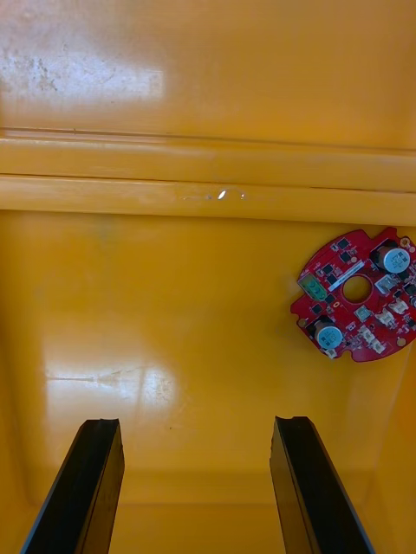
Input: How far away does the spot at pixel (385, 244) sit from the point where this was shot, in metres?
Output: around 0.221 m
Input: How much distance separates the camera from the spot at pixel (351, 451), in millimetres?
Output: around 286 mm
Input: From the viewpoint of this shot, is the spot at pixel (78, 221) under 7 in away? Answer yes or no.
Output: no
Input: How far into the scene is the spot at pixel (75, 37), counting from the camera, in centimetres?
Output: around 18.4 cm
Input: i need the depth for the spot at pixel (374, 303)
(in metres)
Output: around 0.228 m
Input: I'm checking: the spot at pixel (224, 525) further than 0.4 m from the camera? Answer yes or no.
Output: no
